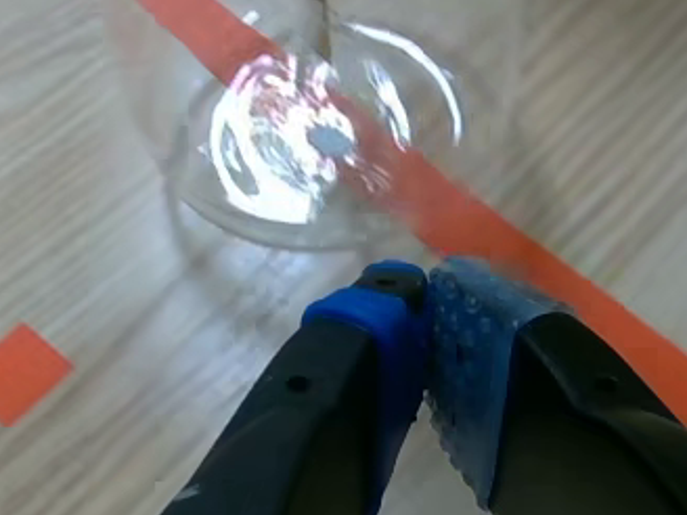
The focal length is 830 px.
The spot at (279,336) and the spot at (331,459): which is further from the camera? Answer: My answer is the spot at (279,336).
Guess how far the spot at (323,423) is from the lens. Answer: Maybe 0.085 metres.
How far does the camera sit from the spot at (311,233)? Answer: Approximately 0.203 metres.
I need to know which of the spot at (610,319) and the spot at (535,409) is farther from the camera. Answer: Looks like the spot at (610,319).
